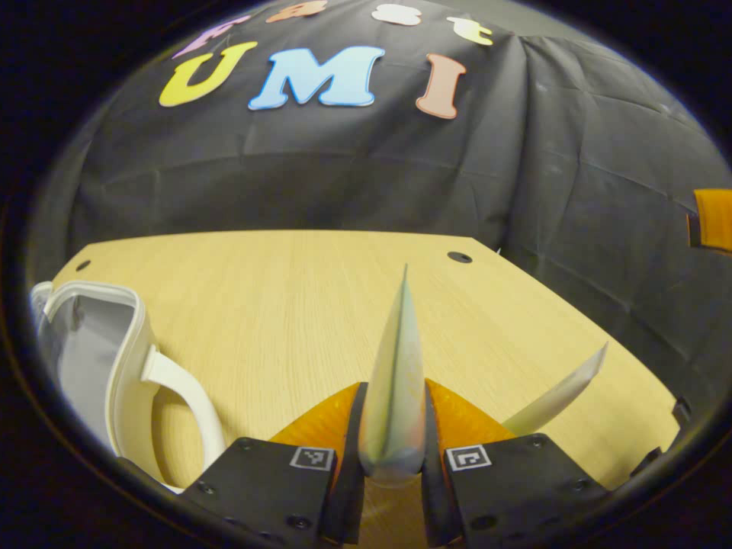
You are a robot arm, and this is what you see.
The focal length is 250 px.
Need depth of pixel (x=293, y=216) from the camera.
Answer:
767mm
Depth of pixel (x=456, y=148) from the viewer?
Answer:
764mm
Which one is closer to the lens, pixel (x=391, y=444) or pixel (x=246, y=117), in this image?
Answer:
Pixel (x=391, y=444)
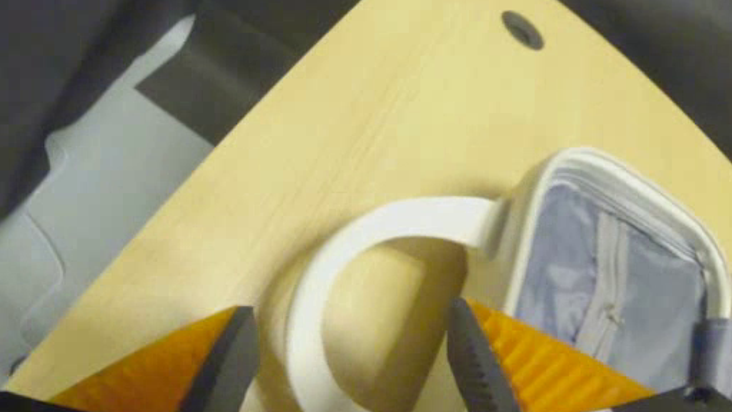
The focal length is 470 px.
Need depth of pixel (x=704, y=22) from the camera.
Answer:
655mm
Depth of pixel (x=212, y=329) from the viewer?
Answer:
133mm
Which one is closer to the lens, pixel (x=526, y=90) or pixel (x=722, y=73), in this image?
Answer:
Pixel (x=526, y=90)
